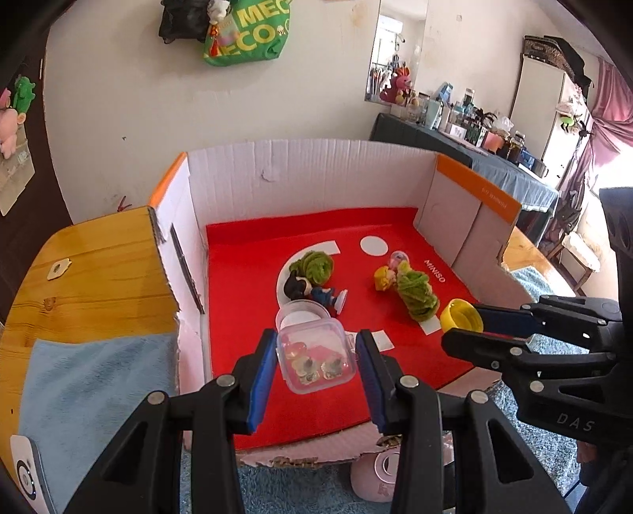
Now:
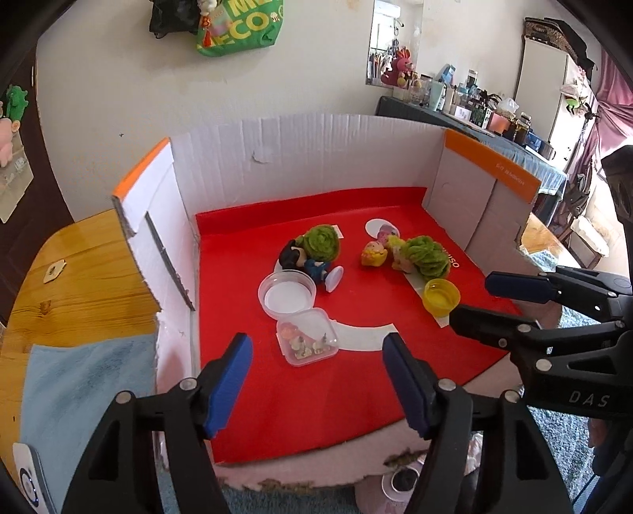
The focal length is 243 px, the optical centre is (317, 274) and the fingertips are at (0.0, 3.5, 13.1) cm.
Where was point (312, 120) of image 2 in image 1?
[317, 145]
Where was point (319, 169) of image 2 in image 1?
[321, 189]
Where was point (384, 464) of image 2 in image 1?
[376, 445]
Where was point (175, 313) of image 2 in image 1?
[190, 314]
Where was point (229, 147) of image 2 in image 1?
[241, 165]
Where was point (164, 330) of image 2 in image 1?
[183, 329]
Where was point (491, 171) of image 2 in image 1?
[477, 194]
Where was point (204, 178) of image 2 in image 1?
[216, 192]
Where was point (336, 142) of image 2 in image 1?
[337, 165]
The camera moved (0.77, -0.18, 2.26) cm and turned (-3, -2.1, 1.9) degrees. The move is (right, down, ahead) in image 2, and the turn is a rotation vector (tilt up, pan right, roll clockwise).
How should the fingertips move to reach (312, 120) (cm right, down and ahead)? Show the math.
Same point in image 1: (317, 145)
Lens distortion: too large to triangulate
Depth: about 17.9 cm
Right of the camera: about -0.4 cm
Down from the camera: about -13.3 cm
Offset = (right, down, depth) - fingertips = (-0.4, -13.3, 17.9) - (0.0, 3.5, 13.1) = (-0.4, -16.8, 4.8) cm
Would closing now pinch that exact spot? no
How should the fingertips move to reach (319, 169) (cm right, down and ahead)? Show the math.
Same point in image 1: (321, 189)
Lens distortion: small
Without the rotation = (321, 189) rotated by (3, 2.1, -1.9) degrees = (327, 174)
Parallax in x = 327 - 319 = 8 px, too small to triangulate
Depth: about 21.2 cm
Right of the camera: about 0.2 cm
Down from the camera: about -9.9 cm
Offset = (right, down, depth) - fingertips = (0.2, -9.9, 21.2) - (0.0, 3.5, 13.1) = (0.2, -13.4, 8.1) cm
Would closing now pinch that exact spot? no
